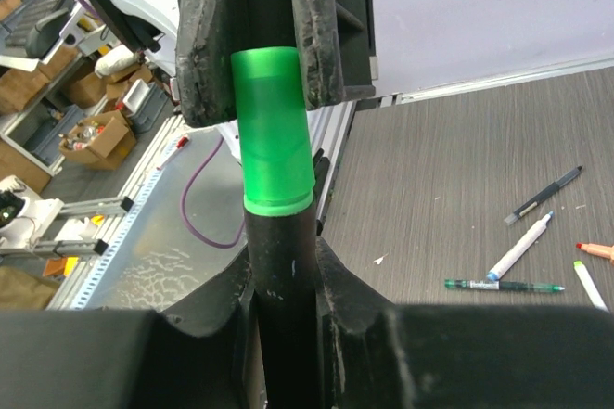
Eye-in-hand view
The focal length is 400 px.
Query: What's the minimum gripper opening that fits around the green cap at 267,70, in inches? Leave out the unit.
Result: 0.6
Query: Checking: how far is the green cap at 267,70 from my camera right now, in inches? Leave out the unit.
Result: 3.1
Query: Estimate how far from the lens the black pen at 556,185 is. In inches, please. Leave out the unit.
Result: 19.2
